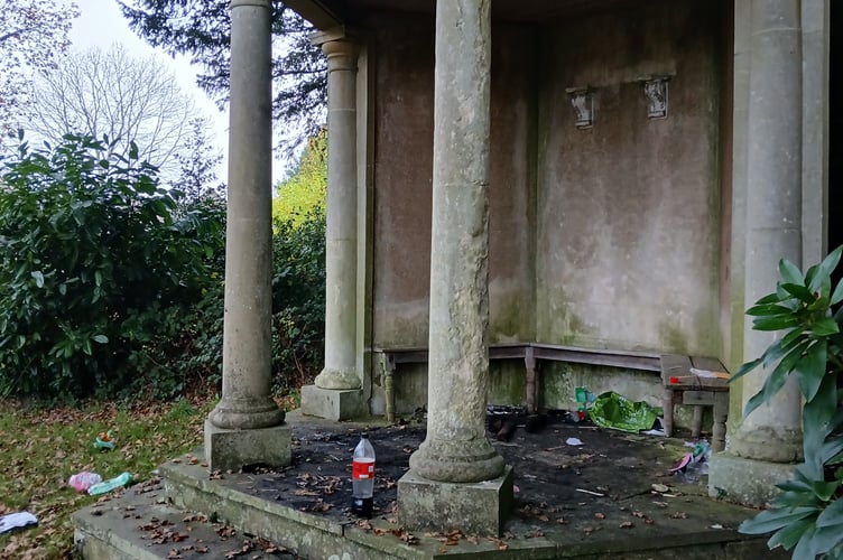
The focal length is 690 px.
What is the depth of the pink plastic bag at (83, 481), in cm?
609.8
